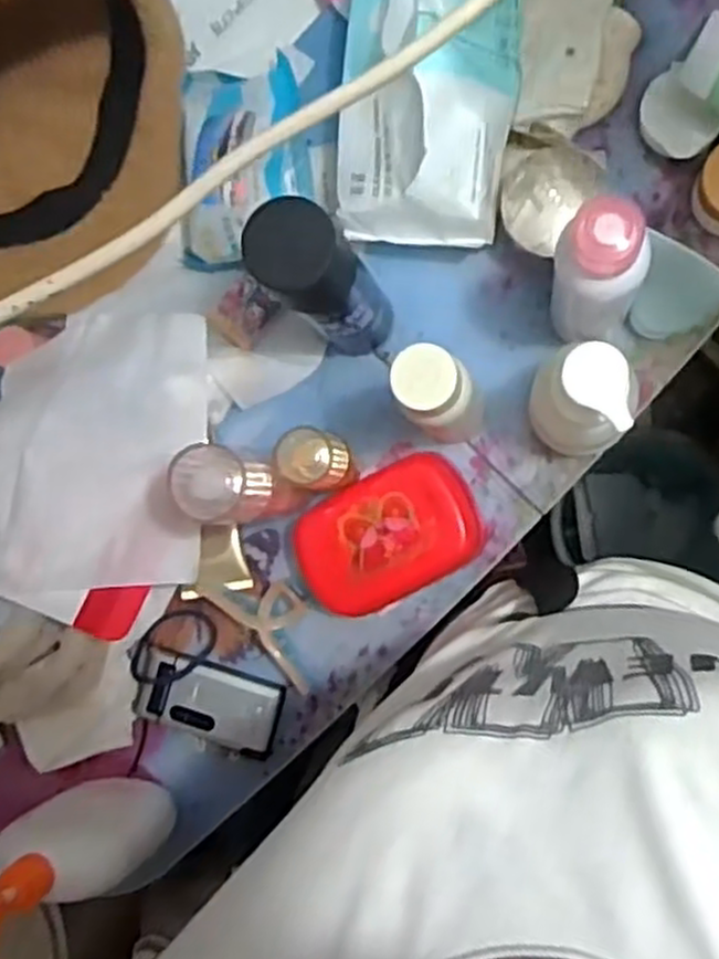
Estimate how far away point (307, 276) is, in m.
0.523
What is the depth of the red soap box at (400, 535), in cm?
60.4
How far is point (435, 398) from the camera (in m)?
0.520
